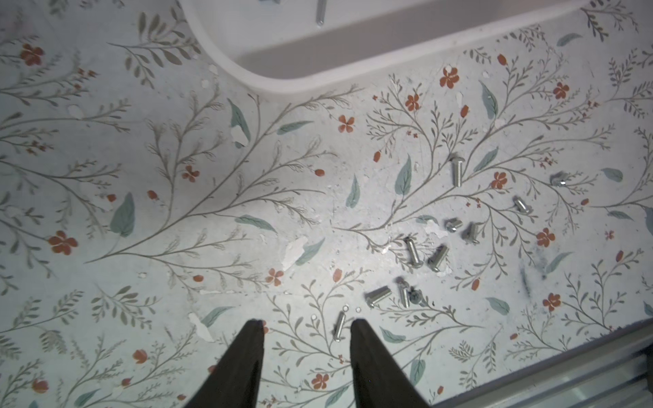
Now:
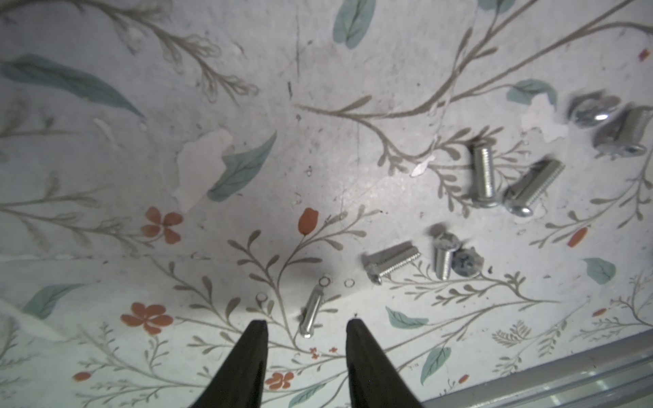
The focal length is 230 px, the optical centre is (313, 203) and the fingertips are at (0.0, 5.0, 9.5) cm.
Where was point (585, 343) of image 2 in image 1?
[516, 362]
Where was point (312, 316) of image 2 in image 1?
[339, 331]
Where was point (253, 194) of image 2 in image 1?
[314, 262]
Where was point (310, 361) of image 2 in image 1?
[338, 365]
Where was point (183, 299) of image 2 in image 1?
[276, 317]
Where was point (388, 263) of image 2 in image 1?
[376, 297]
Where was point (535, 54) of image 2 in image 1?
[422, 206]
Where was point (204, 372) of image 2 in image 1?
[277, 370]
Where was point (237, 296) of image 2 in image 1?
[302, 316]
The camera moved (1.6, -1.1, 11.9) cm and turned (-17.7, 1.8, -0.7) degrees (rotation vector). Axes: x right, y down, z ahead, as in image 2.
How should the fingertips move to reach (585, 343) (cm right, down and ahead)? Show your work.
In image 1: (516, 362)
Lens distortion: small
Without the rotation = (516, 362) rotated by (17.7, -1.8, 0.7) degrees = (475, 273)
Parallax in x = 475 - 585 = -110 px
Pixels from centre = 475 - 313 = 162 px
Depth = (focal length * move right - pixels from centre * move ahead) / parallax = (230 * 1.6 - 162 * 11.9) / (-110) = (368 - 1927.8) / (-110) = -1559.8 / (-110) = 14.2 cm
Right of the camera ~ 16.9 cm
Down from the camera ~ 8.1 cm
From the fingertips = (right, down, depth) - fingertips = (16.9, 8.1, 14.2) - (0.0, 5.0, 9.5) = (16.9, 3.1, 4.7) cm
Would closing now pinch that exact spot? no
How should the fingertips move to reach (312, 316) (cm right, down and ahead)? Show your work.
In image 1: (339, 331)
Lens distortion: small, but non-square pixels can throw off triangulation
Depth by eye ~ 10.9 cm
Right of the camera ~ 0.0 cm
Down from the camera ~ 5.0 cm
From the fingertips = (right, down, depth) - fingertips = (0.0, 5.0, 10.9) - (0.0, 5.0, 9.5) = (0.0, 0.0, 1.4) cm
Would closing now pinch that exact spot? maybe
